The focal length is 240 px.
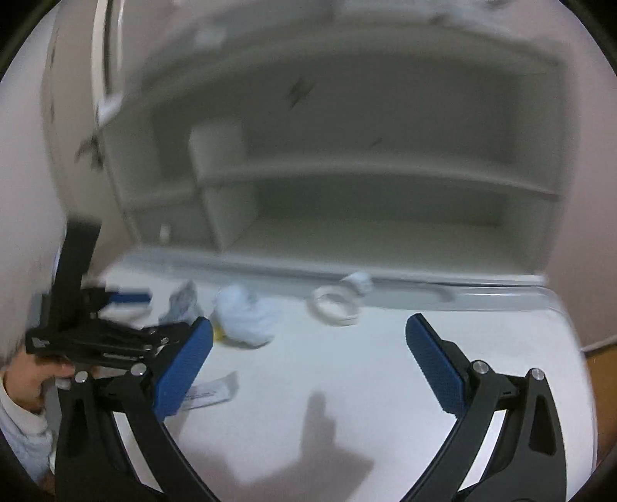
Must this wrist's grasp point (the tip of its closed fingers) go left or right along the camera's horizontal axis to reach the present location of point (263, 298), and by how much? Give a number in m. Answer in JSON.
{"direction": "left", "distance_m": 0.055}

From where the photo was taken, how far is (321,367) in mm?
195

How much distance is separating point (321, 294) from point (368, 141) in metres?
0.235

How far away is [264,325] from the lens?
232mm

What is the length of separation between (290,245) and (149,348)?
0.249m

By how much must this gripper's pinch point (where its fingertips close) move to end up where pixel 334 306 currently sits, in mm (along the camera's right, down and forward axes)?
(26, 17, 122)

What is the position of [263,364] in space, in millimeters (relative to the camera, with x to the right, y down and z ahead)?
(-43, 101, 203)

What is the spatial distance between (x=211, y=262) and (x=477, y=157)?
1.455ft

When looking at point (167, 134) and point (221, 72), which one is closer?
point (221, 72)

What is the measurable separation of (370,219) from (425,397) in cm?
29.5

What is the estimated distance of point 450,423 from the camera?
12.8 centimetres

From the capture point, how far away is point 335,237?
0.358m

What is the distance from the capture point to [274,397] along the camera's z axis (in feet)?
0.573

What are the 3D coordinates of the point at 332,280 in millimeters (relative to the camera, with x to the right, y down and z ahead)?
(27, 29, 282)

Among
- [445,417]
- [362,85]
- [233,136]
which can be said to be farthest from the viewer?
[233,136]

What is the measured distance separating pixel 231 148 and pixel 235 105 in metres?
0.084

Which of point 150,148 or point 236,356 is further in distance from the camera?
point 150,148

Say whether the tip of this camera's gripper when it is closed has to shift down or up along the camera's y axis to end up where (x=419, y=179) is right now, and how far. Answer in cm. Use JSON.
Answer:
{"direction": "up", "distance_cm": 11.4}

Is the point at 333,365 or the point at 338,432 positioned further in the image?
the point at 333,365

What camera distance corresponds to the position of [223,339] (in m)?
0.231

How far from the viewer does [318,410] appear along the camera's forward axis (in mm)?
162

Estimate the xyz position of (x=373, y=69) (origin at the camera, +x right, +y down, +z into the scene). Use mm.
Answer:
(90, -266, 249)

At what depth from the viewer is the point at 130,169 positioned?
1.177ft

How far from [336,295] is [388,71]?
0.317 meters

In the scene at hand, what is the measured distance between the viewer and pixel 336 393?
0.565ft

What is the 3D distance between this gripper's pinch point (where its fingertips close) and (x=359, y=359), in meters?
0.097

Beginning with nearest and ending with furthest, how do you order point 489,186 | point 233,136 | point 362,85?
1. point 489,186
2. point 362,85
3. point 233,136
